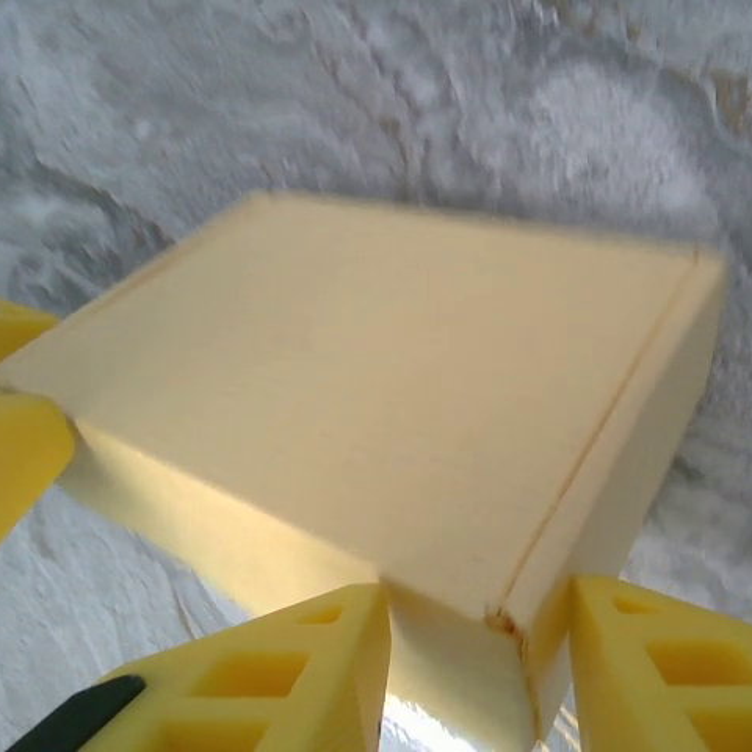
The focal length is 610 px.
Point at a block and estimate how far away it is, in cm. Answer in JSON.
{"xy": [433, 406], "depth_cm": 11.4}
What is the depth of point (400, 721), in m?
0.18
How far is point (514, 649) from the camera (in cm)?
8.1
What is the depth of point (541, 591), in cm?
8.4
